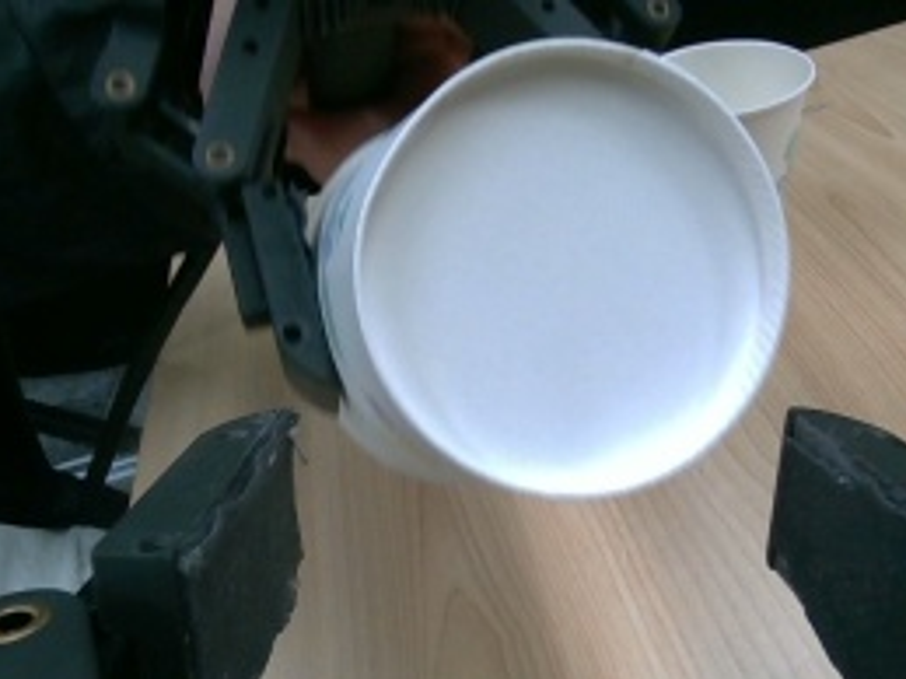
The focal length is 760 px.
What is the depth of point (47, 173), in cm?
26.3
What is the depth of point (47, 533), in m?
0.36
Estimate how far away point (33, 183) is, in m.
0.27
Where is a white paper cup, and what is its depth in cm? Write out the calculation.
Position in the image: (550, 229)
Opposite edges: (518, 47), (590, 493)
Apparent span = √((590 - 518)² + (493 - 47)²) = 452 px
Actual span ≈ 5.8 cm
Depth = focal length · actual span / apparent span = 760 · 5.8 / 452 = 9.8 cm
